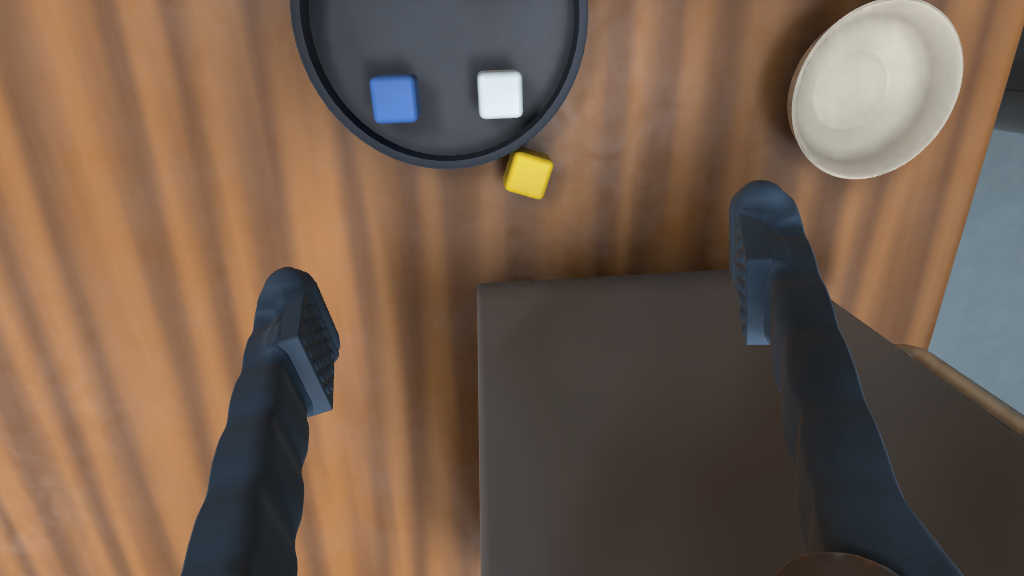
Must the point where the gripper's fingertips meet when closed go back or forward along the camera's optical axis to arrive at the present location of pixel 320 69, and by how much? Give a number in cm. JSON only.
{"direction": "forward", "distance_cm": 18.0}

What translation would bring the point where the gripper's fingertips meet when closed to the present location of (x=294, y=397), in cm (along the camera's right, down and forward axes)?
(-5.6, 3.3, -3.8)

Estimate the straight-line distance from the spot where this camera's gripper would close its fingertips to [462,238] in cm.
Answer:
24.7

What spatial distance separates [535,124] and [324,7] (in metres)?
0.15

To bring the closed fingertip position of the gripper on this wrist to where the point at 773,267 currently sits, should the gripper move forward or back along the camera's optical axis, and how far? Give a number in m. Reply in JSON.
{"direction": "back", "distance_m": 0.047}

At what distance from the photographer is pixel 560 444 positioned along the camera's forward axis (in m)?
0.26

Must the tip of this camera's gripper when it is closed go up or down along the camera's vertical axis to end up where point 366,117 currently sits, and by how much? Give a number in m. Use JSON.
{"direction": "up", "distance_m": 0.108}

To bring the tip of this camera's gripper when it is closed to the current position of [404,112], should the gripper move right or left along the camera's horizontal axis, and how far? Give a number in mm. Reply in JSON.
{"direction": "left", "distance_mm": 70}

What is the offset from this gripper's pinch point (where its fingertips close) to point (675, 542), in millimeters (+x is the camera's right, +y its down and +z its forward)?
(56, 97, 27)

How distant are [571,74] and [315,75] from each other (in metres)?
0.16

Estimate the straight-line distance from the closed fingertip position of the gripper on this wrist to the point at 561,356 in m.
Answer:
0.16

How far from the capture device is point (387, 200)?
404 mm

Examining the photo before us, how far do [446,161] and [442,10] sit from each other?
0.09 m

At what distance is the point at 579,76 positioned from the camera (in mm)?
378

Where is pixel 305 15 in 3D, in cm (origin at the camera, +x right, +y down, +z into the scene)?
(-12.5, -16.5, 34.3)

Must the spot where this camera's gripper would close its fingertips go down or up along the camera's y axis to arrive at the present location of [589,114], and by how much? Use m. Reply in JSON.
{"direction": "up", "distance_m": 0.114}

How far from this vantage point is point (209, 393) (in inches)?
17.98

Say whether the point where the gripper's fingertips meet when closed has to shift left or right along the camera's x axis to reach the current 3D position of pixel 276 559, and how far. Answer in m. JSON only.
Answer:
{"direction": "left", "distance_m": 0.044}

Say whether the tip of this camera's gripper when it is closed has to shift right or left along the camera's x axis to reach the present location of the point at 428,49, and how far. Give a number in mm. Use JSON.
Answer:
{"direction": "left", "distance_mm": 56}

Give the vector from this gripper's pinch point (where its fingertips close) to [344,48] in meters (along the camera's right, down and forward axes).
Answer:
(-0.109, -0.147, 0.183)
